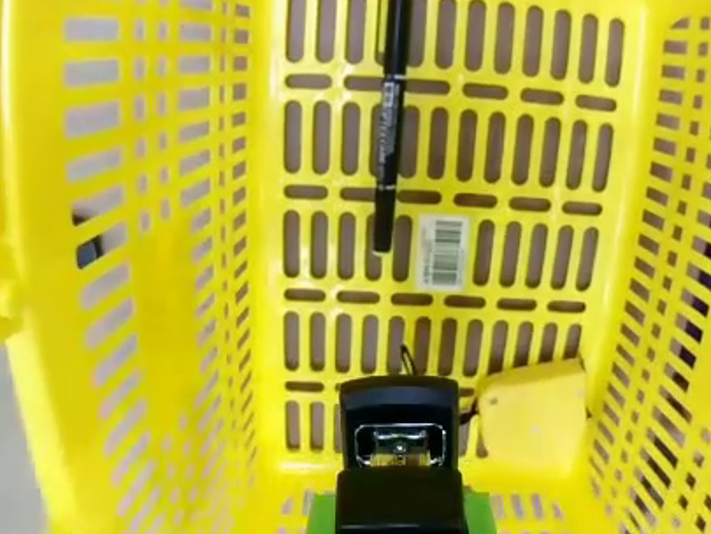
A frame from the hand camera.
Say the depth of the pen at (388, 116). (in millimeters)
about 246 millimetres
How far back from the lens is point (620, 125)? (in millimeters)
about 248 millimetres
What's the distance between point (304, 417) and the pen at (388, 116)? (in millimeters)
about 144 millimetres
Less than 110 millimetres between the lens and point (653, 36)? Return a boolean.
false
How far away from the viewer does point (359, 223) sit? (in millimeters)
about 269 millimetres
